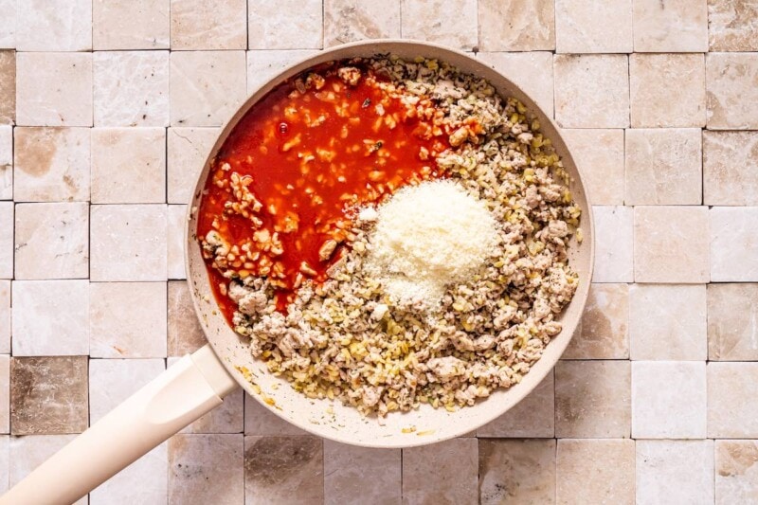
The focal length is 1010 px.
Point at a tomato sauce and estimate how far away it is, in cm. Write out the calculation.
Position in the image: (314, 171)
Edges: (209, 264), (397, 98)
Span in pixels = √((397 - 209)² + (264 - 98)²) = 251 px
Physical span ≈ 16.8 cm
Distance from the camera = focal length · physical span / span in pixels = 1010 · 16.8 / 251 = 67.6 cm
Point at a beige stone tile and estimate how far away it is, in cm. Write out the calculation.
Position in the image: (668, 400)
Edges: (665, 361), (672, 438)
Span in pixels = √((672 - 665)² + (438 - 361)²) = 77 px
Physical span ≈ 5.6 cm
Distance from the camera = focal length · physical span / span in pixels = 1010 · 5.6 / 77 = 73.5 cm
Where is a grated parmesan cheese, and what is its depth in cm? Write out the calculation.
Position in the image: (429, 241)
Edges: (381, 280), (478, 200)
Span in pixels = √((478 - 381)² + (280 - 200)²) = 126 px
Physical span ≈ 8.3 cm
Distance from the camera = focal length · physical span / span in pixels = 1010 · 8.3 / 126 = 66.5 cm
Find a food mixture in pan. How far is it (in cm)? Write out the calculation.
Position in the image: (391, 235)
Edges: (212, 172), (570, 297)
Span in pixels = √((570 - 212)² + (297 - 172)²) = 379 px
Physical span ≈ 25.4 cm
Distance from the camera = focal length · physical span / span in pixels = 1010 · 25.4 / 379 = 67.7 cm
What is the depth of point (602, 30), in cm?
72.4
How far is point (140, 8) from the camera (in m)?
0.72
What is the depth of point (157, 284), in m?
0.73
